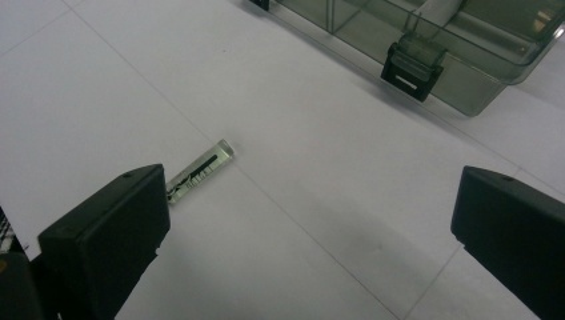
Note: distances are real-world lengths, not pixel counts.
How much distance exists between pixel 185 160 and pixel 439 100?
5.62 inches

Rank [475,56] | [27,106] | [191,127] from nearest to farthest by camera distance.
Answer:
[475,56] < [191,127] < [27,106]

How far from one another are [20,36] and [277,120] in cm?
21.5

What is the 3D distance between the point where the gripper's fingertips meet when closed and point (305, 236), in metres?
0.040

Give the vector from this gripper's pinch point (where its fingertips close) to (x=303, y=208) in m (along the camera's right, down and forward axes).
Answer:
(0.002, 0.018, 0.031)

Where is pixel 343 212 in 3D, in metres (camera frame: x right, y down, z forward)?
(0.030, 0.026, 0.140)

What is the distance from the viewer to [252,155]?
158 millimetres

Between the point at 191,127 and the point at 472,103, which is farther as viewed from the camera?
the point at 191,127

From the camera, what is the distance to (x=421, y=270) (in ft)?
0.416

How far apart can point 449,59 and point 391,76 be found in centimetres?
3.0

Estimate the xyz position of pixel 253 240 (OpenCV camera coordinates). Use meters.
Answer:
(-0.014, 0.039, 0.140)

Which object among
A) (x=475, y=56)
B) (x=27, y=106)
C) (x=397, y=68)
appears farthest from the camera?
(x=27, y=106)

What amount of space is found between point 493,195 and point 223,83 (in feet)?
0.493

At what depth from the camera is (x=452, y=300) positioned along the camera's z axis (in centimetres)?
12.1

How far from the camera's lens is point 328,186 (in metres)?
0.147

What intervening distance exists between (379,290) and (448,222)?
4.5 cm

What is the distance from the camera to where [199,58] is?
0.624ft

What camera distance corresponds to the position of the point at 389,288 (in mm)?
126

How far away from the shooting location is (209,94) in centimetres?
17.8

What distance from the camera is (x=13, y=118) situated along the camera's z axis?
18.8 centimetres

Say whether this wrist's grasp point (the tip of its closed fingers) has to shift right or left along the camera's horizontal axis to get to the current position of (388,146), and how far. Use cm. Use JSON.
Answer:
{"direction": "right", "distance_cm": 4.7}

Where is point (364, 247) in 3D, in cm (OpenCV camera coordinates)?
(3.8, 4.0, 13.3)

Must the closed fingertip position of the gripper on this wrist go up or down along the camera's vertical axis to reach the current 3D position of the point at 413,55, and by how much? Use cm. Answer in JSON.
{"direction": "up", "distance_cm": 5.5}

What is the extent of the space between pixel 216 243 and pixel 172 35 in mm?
148

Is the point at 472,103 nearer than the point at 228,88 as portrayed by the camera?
Yes

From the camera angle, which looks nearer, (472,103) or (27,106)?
(472,103)

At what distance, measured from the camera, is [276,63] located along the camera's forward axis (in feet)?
0.593
